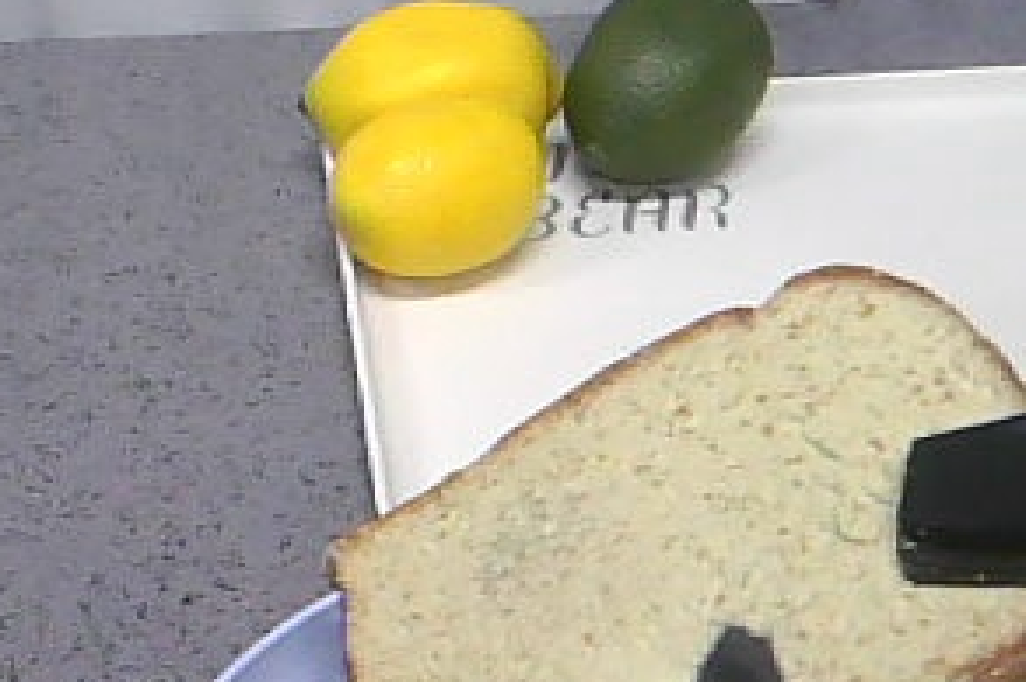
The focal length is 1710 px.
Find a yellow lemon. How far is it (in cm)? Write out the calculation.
Position in the image: (439, 187)
Edge pixels: (334, 185), (541, 185)
Apparent size = 541 − 334 = 207 px
Actual size ≈ 6.7 cm
Distance from the camera = focal length × actual size / apparent size = 1710 × 6.7 / 207 = 55.3 cm
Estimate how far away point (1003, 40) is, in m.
0.713
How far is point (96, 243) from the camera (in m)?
0.596
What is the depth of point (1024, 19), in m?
0.727
